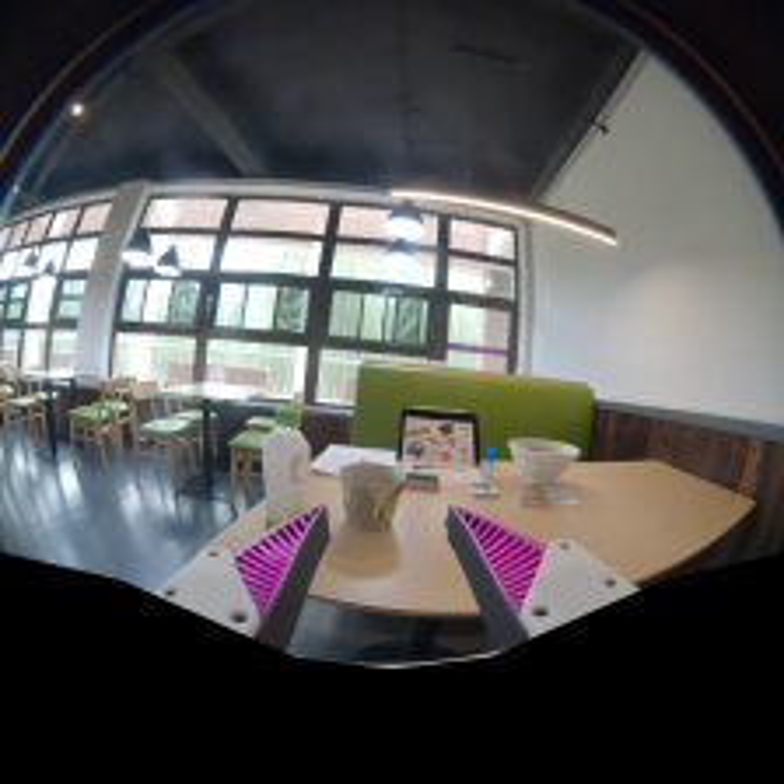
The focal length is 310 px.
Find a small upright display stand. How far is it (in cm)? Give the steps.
Pixel: (439, 442)
Edge pixels: (400, 439), (477, 439)
Size in pixels = 477 - 400 = 77 px
Real size ≈ 23.9 cm
Depth = focal length * real size / size in pixels = 310 * 23.9 / 77 = 96.2 cm
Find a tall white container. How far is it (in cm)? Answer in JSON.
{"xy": [285, 467], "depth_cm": 33.6}
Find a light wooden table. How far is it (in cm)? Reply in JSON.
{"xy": [631, 526], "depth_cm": 39.7}
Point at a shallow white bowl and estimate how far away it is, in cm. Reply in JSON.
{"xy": [544, 456], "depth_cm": 63.4}
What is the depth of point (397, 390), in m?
1.506
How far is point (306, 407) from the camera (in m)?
3.221
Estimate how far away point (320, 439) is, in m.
3.142
